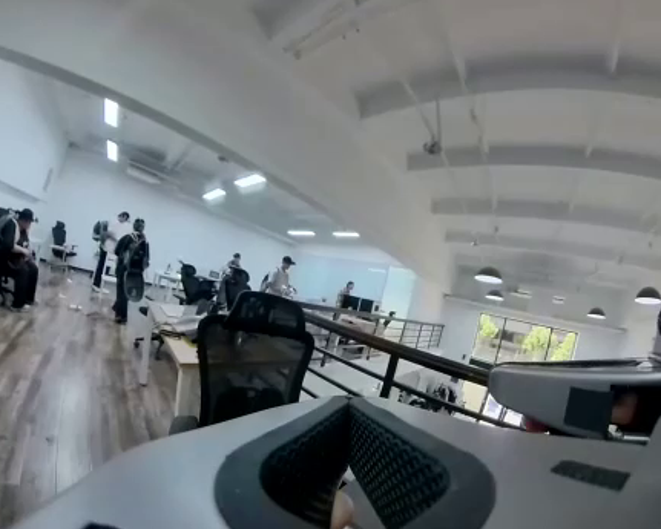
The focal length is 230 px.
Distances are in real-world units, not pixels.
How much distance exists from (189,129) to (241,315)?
1660 mm

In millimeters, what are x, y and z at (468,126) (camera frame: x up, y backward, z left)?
(1909, -2635, -1826)

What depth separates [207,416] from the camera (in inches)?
29.61

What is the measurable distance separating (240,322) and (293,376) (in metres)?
0.36

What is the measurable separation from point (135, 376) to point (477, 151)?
200.69 inches

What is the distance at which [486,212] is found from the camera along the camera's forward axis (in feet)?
13.77

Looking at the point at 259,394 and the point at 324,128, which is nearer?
the point at 259,394

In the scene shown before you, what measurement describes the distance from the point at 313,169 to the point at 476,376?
8.105ft

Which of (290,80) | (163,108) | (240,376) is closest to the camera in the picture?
(240,376)

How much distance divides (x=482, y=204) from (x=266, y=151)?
4.32 meters

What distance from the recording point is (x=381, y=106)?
8.559 feet

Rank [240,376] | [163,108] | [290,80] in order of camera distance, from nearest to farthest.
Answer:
[240,376], [163,108], [290,80]

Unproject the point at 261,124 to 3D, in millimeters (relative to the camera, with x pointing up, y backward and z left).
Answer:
(1311, -2005, 652)

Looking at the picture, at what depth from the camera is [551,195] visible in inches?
124.54

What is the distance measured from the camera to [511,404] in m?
0.10

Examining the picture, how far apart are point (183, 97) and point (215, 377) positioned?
1.98m

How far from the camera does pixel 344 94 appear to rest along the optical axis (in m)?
2.60

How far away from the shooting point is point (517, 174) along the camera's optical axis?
307.9 cm

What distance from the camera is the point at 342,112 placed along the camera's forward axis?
267.4 cm

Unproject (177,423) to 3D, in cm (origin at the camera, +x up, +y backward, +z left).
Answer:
(-46.6, -54.2, 46.8)

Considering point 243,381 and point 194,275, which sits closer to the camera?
point 243,381

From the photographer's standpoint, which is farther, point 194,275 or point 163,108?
point 194,275

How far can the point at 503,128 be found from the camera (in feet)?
8.00
